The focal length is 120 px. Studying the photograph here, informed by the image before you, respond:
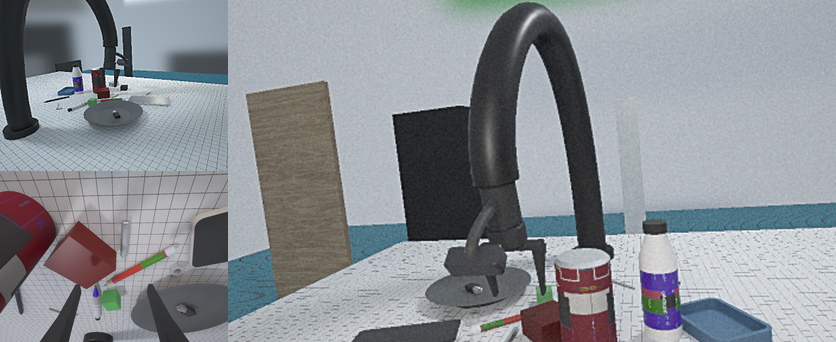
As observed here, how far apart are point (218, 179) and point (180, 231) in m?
0.053

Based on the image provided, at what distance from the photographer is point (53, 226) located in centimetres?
13.4

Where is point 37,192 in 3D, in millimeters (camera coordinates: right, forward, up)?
(-74, 120, 62)

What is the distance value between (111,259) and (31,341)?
1.665 ft

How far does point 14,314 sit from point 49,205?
31.1cm

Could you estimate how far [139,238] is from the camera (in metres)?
0.149

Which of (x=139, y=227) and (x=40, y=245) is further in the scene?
(x=139, y=227)

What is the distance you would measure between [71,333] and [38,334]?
0.369ft

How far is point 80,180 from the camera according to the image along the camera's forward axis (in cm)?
11.2

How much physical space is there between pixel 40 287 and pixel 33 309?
99 mm

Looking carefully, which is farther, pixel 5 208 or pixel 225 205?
pixel 225 205

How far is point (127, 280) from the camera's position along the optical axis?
20.0 cm

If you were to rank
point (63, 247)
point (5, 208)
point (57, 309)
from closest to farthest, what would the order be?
point (5, 208), point (63, 247), point (57, 309)

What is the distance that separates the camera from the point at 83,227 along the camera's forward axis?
5.35 inches

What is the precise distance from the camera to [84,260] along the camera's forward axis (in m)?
0.131

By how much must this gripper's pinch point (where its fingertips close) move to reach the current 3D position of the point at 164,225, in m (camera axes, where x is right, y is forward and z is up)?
(0.056, 0.014, 0.065)

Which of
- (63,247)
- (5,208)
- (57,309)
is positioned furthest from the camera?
(57,309)

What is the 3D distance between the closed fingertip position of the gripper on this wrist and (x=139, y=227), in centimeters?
7.2

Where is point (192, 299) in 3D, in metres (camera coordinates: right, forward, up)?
(0.140, 0.221, -0.077)

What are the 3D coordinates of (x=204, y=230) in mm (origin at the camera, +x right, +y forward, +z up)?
(95, 130, 27)

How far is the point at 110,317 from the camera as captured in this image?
11.46 inches

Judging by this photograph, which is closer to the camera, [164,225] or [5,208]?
[5,208]

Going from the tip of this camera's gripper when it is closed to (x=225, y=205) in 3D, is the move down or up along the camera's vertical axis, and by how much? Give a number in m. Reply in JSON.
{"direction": "up", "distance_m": 0.081}

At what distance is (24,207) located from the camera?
10.5 cm

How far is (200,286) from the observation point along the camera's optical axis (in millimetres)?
175

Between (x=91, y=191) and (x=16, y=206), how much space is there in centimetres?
6.3

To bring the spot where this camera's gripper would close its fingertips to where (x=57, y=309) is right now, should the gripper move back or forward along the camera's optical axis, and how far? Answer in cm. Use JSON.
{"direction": "forward", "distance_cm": 15.0}
